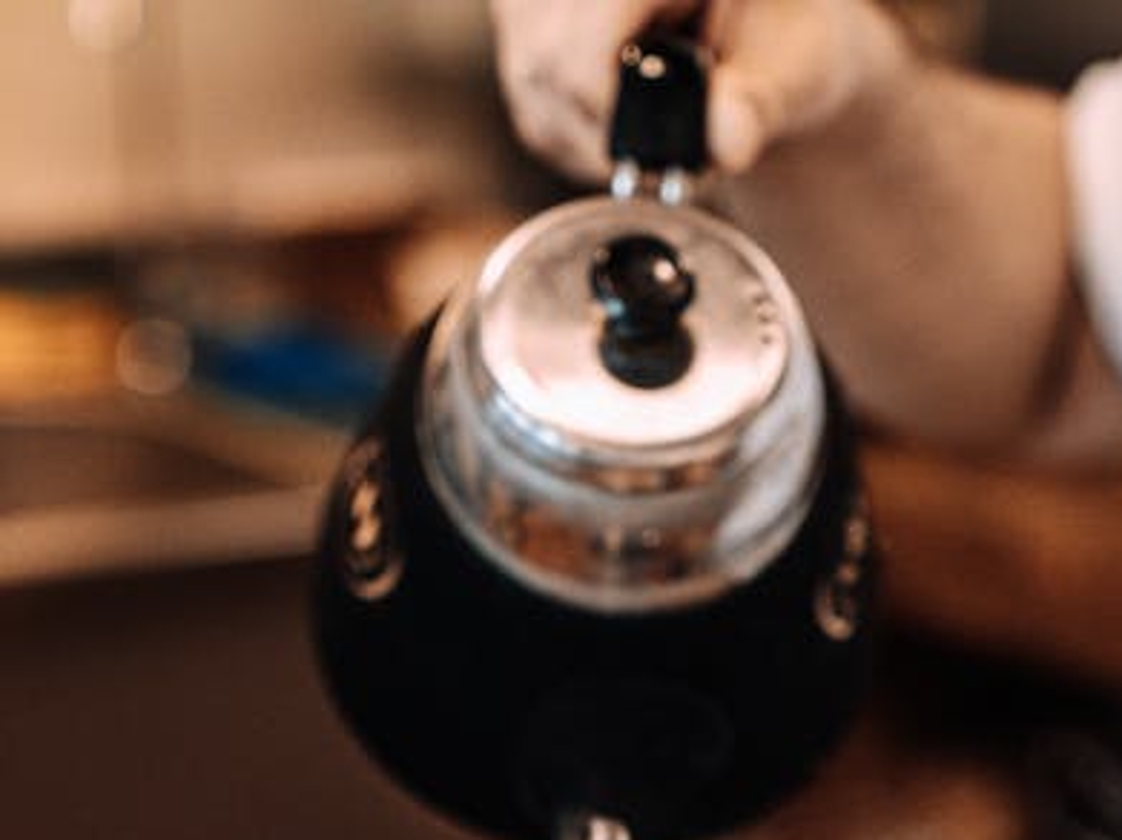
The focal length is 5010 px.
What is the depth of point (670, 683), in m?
1.219
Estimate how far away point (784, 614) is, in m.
1.232
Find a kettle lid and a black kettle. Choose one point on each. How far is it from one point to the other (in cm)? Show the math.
Kettle lid: at (632, 333), depth ≈ 117.5 cm
Black kettle: at (604, 520), depth ≈ 119.5 cm
Gap across the image ≈ 4.2 cm
Depth gap = 119.5 - 117.5 = 2.0 cm
Straight-line distance = sqrt(gap across the image^2 + depth gap^2) = sqrt(4.2^2 + 2.0^2) = 4.7 cm
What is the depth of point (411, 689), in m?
1.246
